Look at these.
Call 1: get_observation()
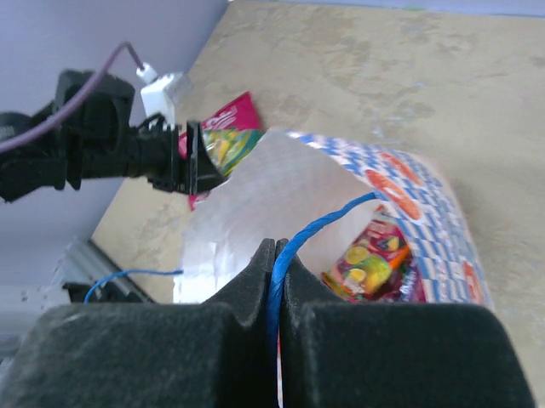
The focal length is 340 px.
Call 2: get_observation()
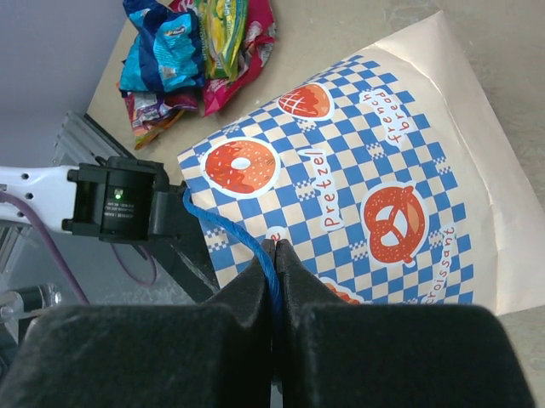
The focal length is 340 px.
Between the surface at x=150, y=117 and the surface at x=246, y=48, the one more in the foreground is the surface at x=246, y=48.
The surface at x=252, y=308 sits 74 mm from the camera.
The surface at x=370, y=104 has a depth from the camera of 221 mm.
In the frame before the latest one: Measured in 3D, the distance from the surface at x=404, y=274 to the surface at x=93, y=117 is 372 mm.
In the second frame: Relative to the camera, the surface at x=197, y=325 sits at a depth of 33 mm.
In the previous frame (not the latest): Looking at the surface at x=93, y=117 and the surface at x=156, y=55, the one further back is the surface at x=156, y=55.
